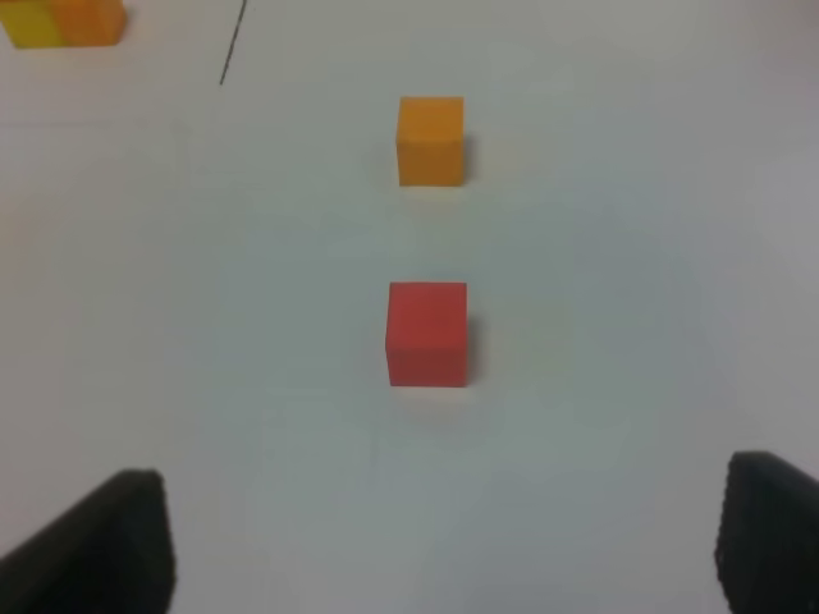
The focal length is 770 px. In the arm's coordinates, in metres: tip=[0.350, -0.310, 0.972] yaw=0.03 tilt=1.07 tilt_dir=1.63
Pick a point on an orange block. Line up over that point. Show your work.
Orange block: pixel (430, 141)
Spot straight below the gripper: below the image
Error right in the image ≈ 0.000 m
Error up in the image ≈ 0.327 m
Image right, in the arm's axes = (cos(yaw), sin(yaw)) = (cos(0.03), sin(0.03)) = (1.000, 0.030)
Image up, in the arm's axes = (-sin(yaw), cos(yaw)) = (-0.030, 1.000)
Move = error right · image right + error up · image up = 0.000 · (1.000, 0.030) + 0.327 · (-0.030, 1.000) = (-0.010, 0.327) m
Goal = tip + move = (0.350, -0.310) + (-0.010, 0.327) = (0.340, 0.017) m
Distance to move = √((-0.010)² + 0.327²) = 0.327 m
Lined up before the move (within 0.02 m)? 0.327 ≥ 0.02, so no
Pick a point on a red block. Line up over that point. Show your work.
Red block: pixel (428, 334)
Spot straight below the gripper: below the image
Error right in the image ≈ -0.006 m
Error up in the image ≈ 0.182 m
Image right, in the arm's axes = (cos(yaw), sin(yaw)) = (cos(0.03), sin(0.03)) = (1.000, 0.030)
Image up, in the arm's axes = (-sin(yaw), cos(yaw)) = (-0.030, 1.000)
Move = error right · image right + error up · image up = -0.006 · (1.000, 0.030) + 0.182 · (-0.030, 1.000) = (-0.011, 0.182) m
Goal = tip + move = (0.350, -0.310) + (-0.011, 0.182) = (0.339, -0.128) m
Distance to move = √((-0.011)² + 0.182²) = 0.182 m
Lined up before the move (within 0.02 m)? 0.182 ≥ 0.02, so no
